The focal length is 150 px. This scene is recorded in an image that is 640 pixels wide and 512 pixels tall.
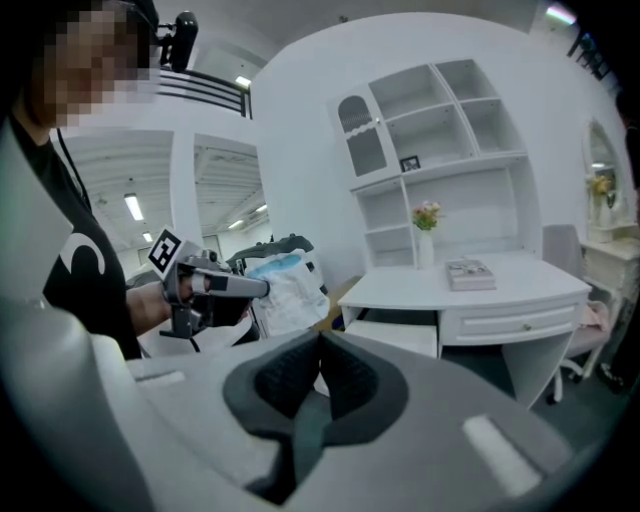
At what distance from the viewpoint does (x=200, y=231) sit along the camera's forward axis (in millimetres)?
1135

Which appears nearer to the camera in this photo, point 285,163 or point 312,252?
point 312,252

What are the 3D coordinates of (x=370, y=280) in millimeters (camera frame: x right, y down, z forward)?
(272, 133, 785)

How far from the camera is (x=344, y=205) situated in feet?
3.840

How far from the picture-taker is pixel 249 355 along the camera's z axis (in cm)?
6.2

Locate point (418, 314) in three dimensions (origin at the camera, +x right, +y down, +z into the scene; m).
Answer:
(0.505, 0.302, 0.666)

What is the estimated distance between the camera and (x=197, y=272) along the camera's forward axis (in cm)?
17.1

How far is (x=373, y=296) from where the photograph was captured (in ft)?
1.952

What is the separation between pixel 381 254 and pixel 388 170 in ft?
1.926

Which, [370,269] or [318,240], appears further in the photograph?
[318,240]

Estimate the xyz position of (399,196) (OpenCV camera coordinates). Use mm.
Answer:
(533, -400, 904)

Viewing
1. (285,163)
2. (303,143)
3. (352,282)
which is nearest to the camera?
(352,282)

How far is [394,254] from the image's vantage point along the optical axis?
1006 millimetres

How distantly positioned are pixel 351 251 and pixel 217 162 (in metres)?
2.528

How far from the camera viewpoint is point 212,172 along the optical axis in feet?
7.006

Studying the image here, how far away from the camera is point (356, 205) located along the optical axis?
2.819 ft

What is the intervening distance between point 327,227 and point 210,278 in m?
1.190

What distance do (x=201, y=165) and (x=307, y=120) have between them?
172.1cm

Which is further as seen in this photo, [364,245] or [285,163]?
[285,163]

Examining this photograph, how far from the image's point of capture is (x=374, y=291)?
25.10 inches

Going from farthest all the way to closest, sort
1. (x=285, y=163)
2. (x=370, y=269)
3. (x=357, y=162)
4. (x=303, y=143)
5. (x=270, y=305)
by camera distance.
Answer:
1. (x=285, y=163)
2. (x=303, y=143)
3. (x=370, y=269)
4. (x=357, y=162)
5. (x=270, y=305)

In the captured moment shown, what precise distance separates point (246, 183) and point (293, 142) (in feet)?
7.376

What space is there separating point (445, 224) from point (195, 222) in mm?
1933
